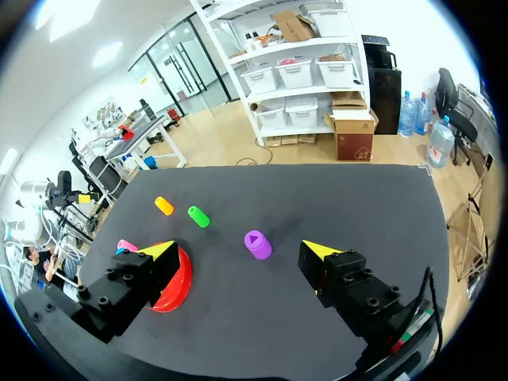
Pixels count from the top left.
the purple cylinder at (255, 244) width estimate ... 3.2 cm
